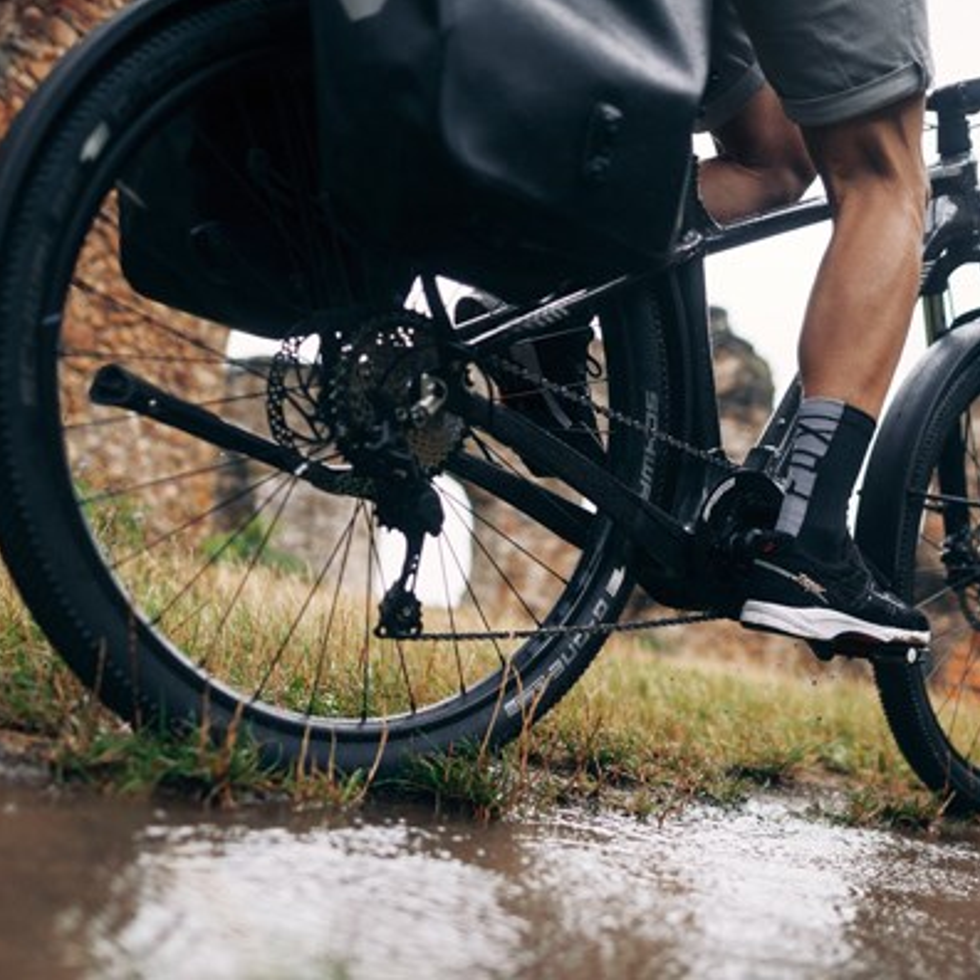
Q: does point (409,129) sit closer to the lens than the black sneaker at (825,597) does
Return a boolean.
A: True
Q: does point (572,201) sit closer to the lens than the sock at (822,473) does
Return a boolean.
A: True
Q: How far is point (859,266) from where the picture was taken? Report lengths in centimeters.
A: That's 191.2 centimeters.
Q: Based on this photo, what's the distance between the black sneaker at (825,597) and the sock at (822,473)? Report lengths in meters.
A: My estimate is 0.157 meters.
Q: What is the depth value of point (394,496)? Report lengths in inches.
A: Estimated at 68.3 inches.
